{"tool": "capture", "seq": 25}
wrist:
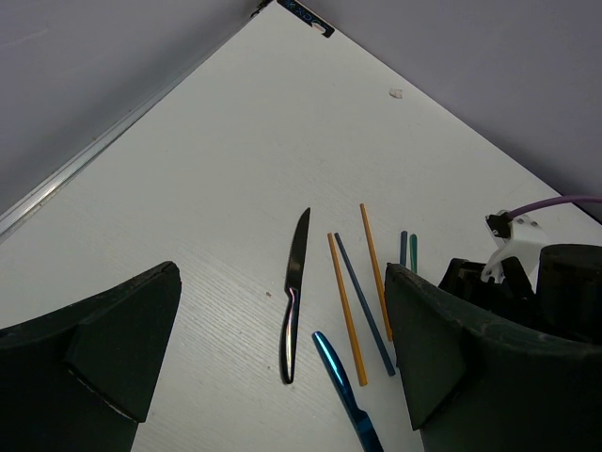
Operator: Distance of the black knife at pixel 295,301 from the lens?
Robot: Approx. 43.2 centimetres
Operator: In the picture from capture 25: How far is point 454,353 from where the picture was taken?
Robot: Approx. 8.3 centimetres
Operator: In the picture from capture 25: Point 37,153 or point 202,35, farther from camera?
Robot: Point 202,35
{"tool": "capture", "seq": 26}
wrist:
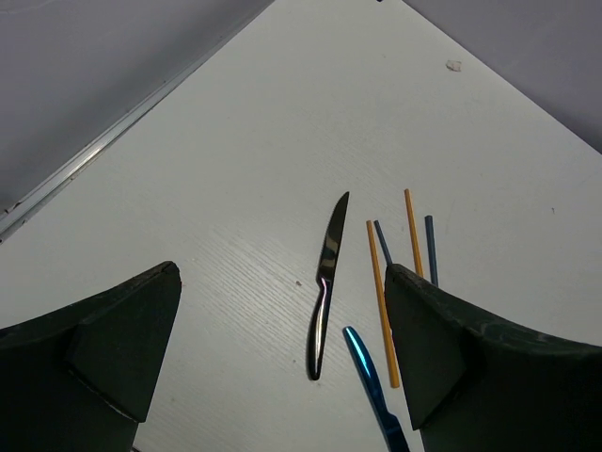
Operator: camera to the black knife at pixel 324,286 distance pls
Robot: Approx. 40.5 centimetres
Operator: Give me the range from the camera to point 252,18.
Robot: Approx. 50.9 centimetres
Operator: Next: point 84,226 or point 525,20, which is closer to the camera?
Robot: Point 84,226
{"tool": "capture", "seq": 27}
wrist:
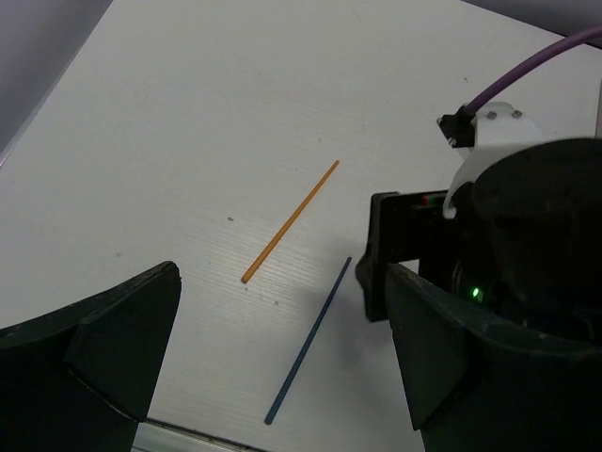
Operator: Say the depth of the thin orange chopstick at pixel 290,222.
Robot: Approx. 41.8 centimetres
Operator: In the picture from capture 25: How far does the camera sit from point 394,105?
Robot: Approx. 63.1 centimetres
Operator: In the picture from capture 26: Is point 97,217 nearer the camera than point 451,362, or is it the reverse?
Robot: Point 451,362
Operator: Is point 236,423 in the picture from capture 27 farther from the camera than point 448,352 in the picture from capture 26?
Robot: Yes
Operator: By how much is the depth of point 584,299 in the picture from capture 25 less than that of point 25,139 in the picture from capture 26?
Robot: 9.6 centimetres
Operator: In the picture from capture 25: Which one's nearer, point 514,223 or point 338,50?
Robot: Point 514,223
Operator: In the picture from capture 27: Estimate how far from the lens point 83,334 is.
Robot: Approx. 8.3 centimetres
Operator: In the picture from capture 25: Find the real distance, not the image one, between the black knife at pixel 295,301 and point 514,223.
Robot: Approx. 24.2 centimetres
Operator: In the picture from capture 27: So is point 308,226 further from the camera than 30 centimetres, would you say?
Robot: Yes
